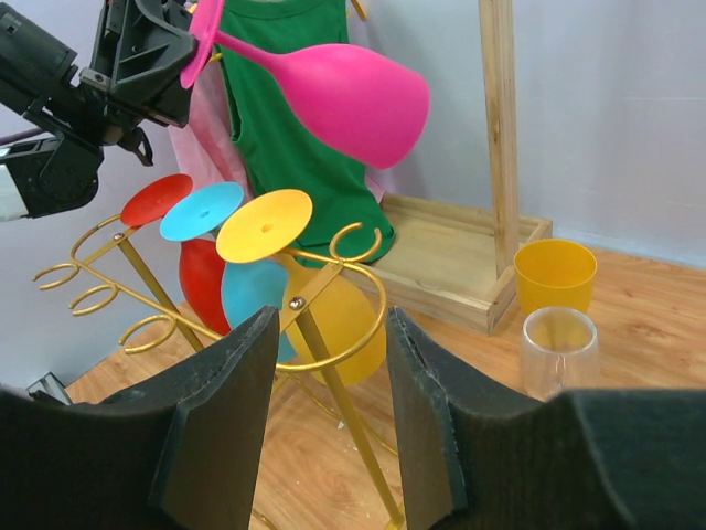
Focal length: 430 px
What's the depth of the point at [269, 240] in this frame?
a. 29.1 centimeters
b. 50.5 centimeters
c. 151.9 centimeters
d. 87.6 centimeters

a.

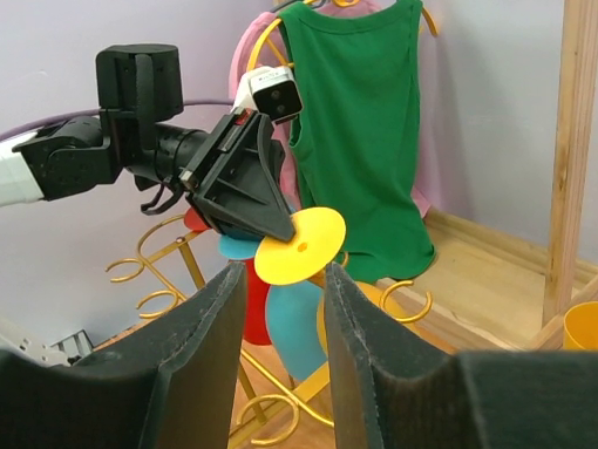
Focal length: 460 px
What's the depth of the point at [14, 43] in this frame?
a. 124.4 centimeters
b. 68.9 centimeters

b.

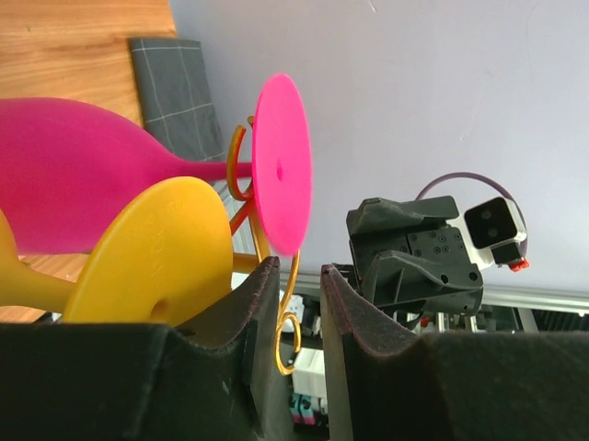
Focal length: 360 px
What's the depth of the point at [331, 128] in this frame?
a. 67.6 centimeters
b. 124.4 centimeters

a.

